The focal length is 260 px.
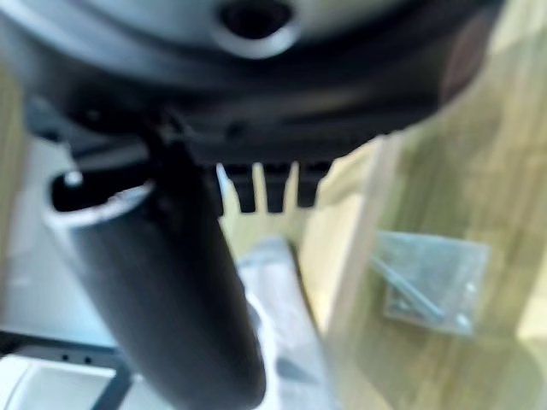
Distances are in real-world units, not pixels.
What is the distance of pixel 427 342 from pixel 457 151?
8.10 inches

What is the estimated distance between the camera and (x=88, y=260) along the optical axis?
0.153 feet

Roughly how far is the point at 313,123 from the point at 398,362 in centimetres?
34.7

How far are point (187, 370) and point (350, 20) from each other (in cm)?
8.2

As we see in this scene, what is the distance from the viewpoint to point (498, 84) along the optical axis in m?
0.243

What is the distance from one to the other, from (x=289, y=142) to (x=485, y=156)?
0.913ft

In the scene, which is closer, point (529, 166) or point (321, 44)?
point (321, 44)

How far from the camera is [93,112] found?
4.7 cm

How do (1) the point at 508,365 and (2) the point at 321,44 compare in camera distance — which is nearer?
(2) the point at 321,44

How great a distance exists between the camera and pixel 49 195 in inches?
1.89

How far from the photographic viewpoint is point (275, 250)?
0.260 metres

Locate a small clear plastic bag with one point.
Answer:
(432, 281)

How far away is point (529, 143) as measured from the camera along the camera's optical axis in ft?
0.687

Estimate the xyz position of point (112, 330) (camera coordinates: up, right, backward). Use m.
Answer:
(-0.026, -0.035, -0.057)

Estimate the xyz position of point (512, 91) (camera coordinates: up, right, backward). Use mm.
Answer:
(109, 217, -230)

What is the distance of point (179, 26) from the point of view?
38mm

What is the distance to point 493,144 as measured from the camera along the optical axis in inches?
9.47
